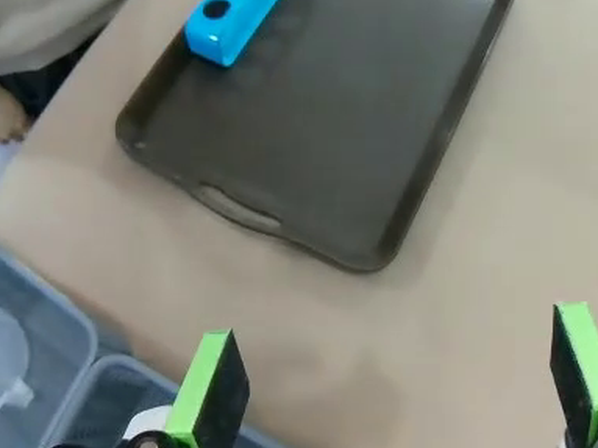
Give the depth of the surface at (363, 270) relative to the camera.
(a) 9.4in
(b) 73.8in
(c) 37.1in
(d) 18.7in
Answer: (d) 18.7in
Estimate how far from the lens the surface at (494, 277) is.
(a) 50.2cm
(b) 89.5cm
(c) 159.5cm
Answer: (a) 50.2cm
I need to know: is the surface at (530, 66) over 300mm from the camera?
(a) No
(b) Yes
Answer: (b) Yes
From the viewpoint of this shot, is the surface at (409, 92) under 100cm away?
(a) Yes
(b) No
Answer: (a) Yes
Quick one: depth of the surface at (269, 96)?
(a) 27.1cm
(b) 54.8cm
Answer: (b) 54.8cm
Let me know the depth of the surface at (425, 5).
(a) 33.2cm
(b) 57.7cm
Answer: (b) 57.7cm
